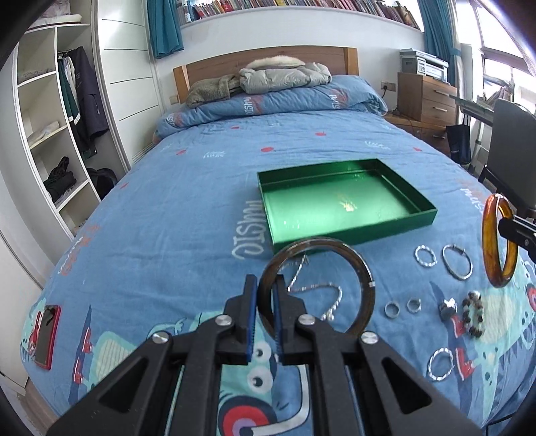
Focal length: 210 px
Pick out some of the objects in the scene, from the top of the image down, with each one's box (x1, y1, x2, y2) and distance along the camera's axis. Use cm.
1. gray jacket: [239, 62, 331, 94], 102.3 cm
2. green tray: [258, 159, 437, 252], 36.0 cm
3. silver chain necklace: [280, 255, 342, 321], 21.4 cm
4. silver ring: [407, 297, 421, 314], 19.5 cm
5. silver ring: [384, 301, 400, 319], 19.6 cm

